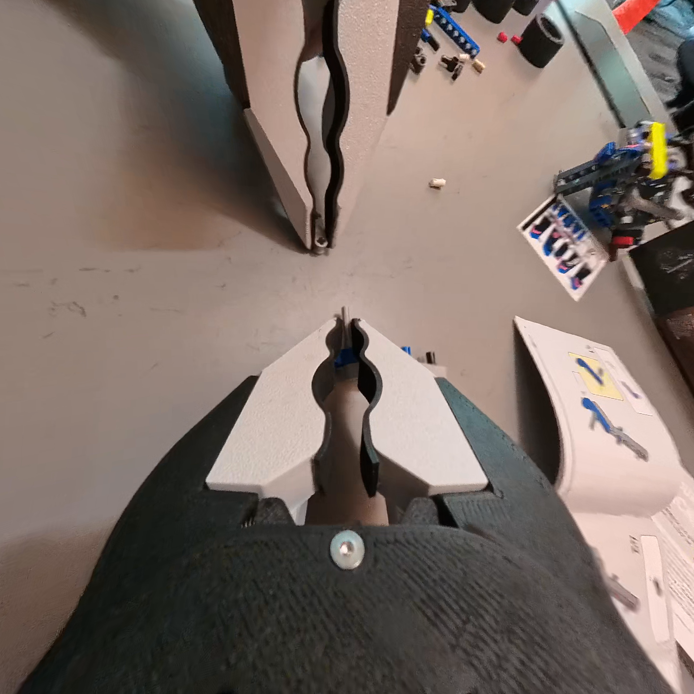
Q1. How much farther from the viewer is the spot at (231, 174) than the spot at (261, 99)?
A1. 1.8 inches

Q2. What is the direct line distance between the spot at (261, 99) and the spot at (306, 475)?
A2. 5.5 inches

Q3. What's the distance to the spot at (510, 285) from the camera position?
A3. 8.5 inches

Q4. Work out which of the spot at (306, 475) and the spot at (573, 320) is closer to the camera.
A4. the spot at (306, 475)

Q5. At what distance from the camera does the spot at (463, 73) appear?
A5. 10.7 inches

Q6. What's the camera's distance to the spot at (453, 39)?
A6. 11.0 inches

